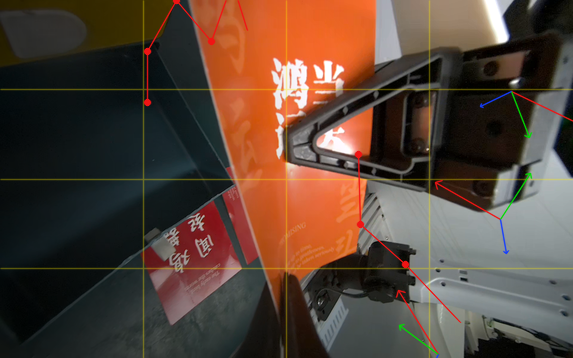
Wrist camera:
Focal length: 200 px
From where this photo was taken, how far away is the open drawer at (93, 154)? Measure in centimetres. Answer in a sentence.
The open drawer at (93, 154) sits about 20.4 cm away.
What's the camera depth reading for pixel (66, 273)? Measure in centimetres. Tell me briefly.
17.6 cm, roughly.
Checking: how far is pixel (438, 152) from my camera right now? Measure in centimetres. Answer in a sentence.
Pixel (438, 152) sits about 9.8 cm away.
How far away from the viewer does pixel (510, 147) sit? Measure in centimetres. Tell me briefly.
About 7.9 cm.
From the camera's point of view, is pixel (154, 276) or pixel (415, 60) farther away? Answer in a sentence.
Pixel (154, 276), it's more distant.
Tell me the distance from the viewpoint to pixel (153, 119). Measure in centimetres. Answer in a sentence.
It's about 25.0 cm away.
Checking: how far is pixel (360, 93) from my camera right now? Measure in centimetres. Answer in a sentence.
It's about 8.7 cm away.
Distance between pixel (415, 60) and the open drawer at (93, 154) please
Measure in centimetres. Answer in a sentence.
That's roughly 27.9 cm.
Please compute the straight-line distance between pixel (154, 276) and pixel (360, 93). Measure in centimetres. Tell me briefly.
Looks like 25.9 cm.
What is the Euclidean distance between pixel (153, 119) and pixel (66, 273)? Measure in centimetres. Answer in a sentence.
I'd say 16.6 cm.
